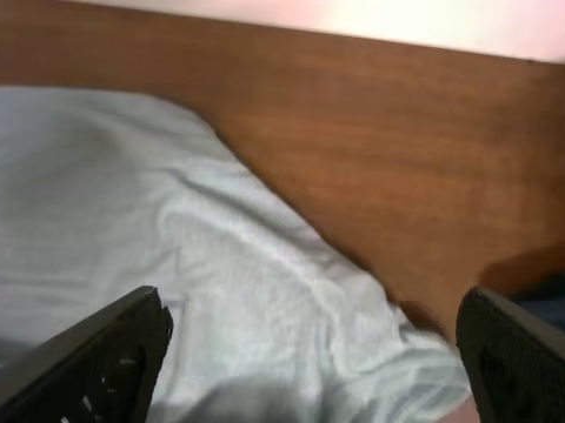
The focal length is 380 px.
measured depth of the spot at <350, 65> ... 331 millimeters
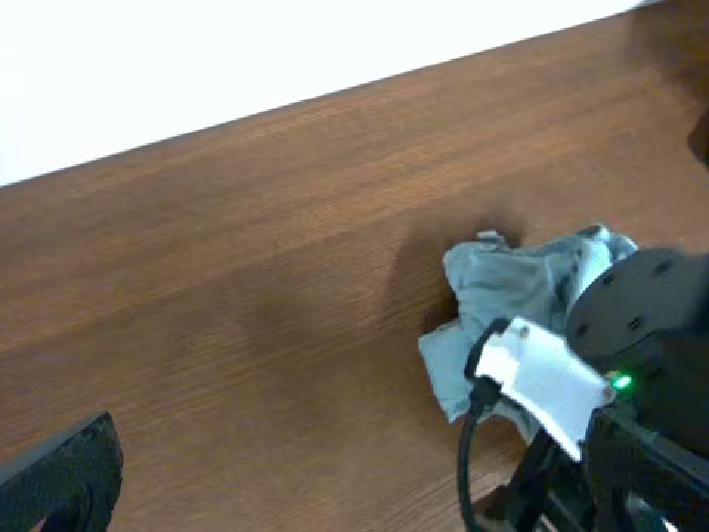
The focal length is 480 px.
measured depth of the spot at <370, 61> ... 478 millimeters
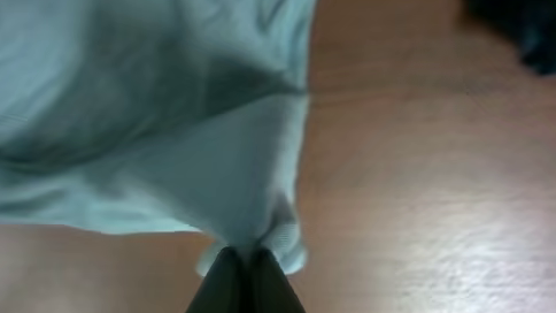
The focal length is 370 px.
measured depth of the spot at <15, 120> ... 254 millimeters
